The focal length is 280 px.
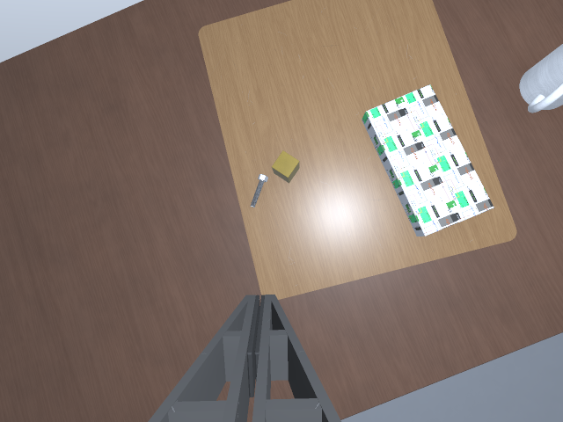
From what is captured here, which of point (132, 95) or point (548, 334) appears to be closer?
point (548, 334)

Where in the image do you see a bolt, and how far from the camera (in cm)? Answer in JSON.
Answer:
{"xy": [259, 189], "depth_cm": 40.9}

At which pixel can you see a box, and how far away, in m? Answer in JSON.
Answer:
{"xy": [426, 162], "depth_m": 0.377}

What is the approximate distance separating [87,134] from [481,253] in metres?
0.607

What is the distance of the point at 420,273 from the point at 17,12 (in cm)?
78.2

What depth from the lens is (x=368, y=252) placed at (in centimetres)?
39.7

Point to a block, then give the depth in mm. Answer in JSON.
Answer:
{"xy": [286, 166], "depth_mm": 382}

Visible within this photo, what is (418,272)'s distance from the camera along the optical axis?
0.390 metres

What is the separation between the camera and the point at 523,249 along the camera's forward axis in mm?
384

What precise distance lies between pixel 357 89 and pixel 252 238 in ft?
0.887

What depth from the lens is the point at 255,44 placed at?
1.458 ft

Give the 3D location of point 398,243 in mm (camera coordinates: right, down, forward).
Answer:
(162, 46, 395)

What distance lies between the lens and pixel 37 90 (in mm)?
463

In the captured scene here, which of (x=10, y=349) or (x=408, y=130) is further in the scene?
(x=10, y=349)

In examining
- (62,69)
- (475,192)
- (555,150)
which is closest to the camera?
(475,192)

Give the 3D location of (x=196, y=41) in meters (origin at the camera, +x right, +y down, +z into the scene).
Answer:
(-0.135, -0.269, 0.453)

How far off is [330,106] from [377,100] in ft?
0.230

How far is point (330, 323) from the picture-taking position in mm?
390

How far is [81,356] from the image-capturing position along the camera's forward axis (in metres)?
0.409

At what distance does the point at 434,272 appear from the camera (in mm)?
388
